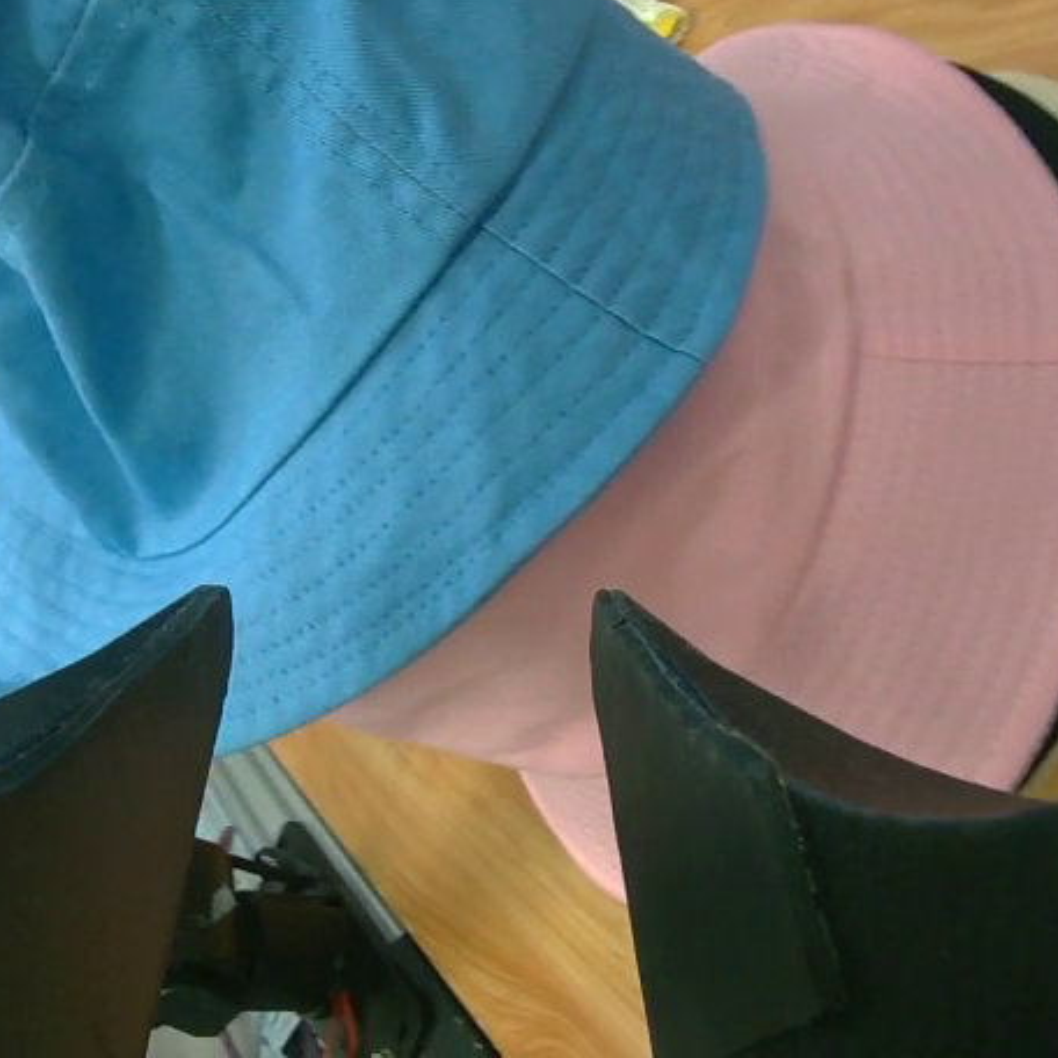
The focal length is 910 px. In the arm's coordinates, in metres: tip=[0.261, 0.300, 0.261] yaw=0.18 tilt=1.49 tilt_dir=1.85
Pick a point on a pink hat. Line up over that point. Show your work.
Pink hat: pixel (868, 511)
Spot straight below the gripper: (1049, 830)
Gap right in the image ≈ 0.038 m, ignoring height (the point only appears left of the landing spot because of the viewpoint)
Gap up in the image ≈ 0.040 m
Image right, in the arm's axes = (cos(yaw), sin(yaw)) = (cos(0.18), sin(0.18)) = (0.984, 0.179)
Image up, in the arm's axes = (-sin(yaw), cos(yaw)) = (-0.179, 0.984)
Move = gap right × image right + gap up × image up = 0.038 × (0.984, 0.179) + 0.040 × (-0.179, 0.984) = (0.030, 0.046) m
New position = tip + move = (0.261, 0.300) + (0.030, 0.046) = (0.291, 0.346) m
Distance to move = √(0.030² + 0.046²) = 0.055 m
Already lined up (within 0.02 m)? 0.055 ≥ 0.02, so no
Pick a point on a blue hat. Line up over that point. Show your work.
Blue hat: pixel (323, 256)
Spot straight below the gripper: (1049, 830)
Gap right in the image ≈ -0.003 m
Gap up in the image ≈ 0.074 m
Image right, in the arm's axes = (cos(yaw), sin(yaw)) = (cos(0.18), sin(0.18)) = (0.984, 0.179)
Image up, in the arm's axes = (-sin(yaw), cos(yaw)) = (-0.179, 0.984)
Move = gap right × image right + gap up × image up = -0.003 × (0.984, 0.179) + 0.074 × (-0.179, 0.984) = (-0.016, 0.072) m
New position = tip + move = (0.261, 0.300) + (-0.016, 0.072) = (0.245, 0.372) m
Distance to move = √((-0.016)² + 0.072²) = 0.074 m
Already lined up (within 0.02 m)? 0.074 ≥ 0.02, so no
